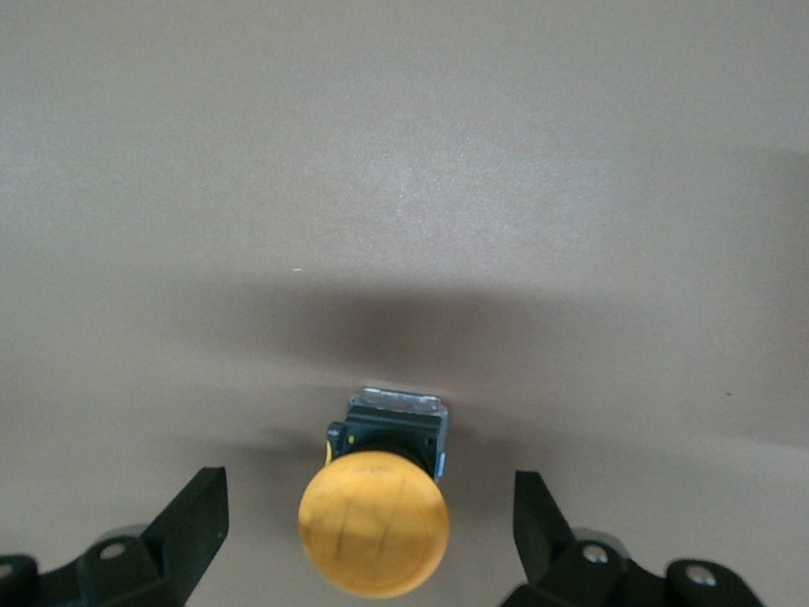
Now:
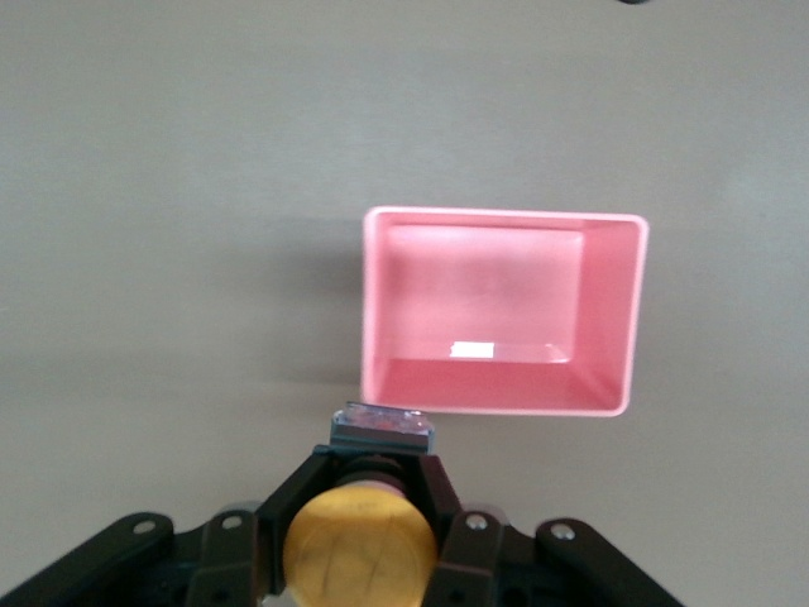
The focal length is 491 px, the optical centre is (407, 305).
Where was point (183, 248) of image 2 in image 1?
[631, 193]
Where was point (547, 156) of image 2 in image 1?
out of view
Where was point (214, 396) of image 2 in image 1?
[629, 453]
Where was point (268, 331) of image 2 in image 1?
[748, 351]
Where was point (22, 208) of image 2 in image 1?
[368, 99]
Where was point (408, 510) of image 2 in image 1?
moved
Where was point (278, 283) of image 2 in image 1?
[784, 269]
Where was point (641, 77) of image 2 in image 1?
out of view
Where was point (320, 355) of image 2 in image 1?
out of view
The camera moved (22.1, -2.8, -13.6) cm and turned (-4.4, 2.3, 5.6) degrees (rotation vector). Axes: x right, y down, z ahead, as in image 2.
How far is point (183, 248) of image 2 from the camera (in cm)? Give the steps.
Match in image 1: (631, 193)
Lens distortion: small
Corrected for the turn = (631, 193) rotated by (4.4, -2.3, -5.6) degrees = (598, 134)
Disparity in x = 598 − 183 = 415 px
Pixels from centre = 598 − 407 = 191 px
Depth = (focal length × move right − pixels from centre × move ahead) ÷ disparity = (491 × 22.1 − 191 × (-13.6)) ÷ 415 = (10851.1 − (-2597.6)) ÷ 415 = 13448.7 ÷ 415 = 32.4 cm
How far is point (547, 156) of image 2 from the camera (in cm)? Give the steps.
Match in image 1: out of view, so can't triangulate
Depth by eye ≈ 31.3 cm
